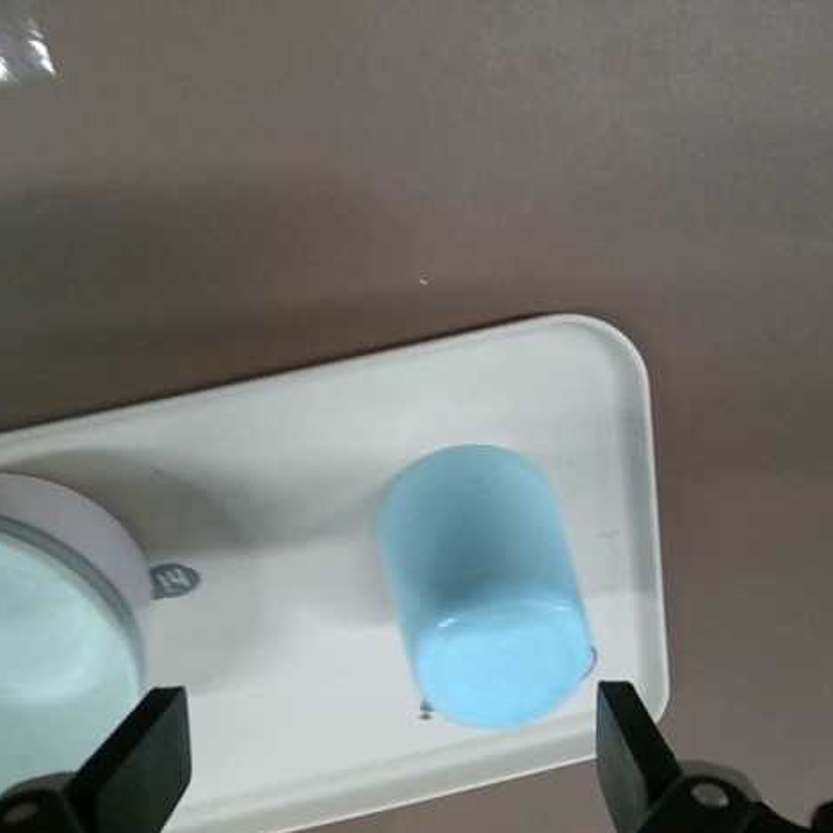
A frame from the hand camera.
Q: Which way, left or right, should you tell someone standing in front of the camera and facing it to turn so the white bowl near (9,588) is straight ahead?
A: right
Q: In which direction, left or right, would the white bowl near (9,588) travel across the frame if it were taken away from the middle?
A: left
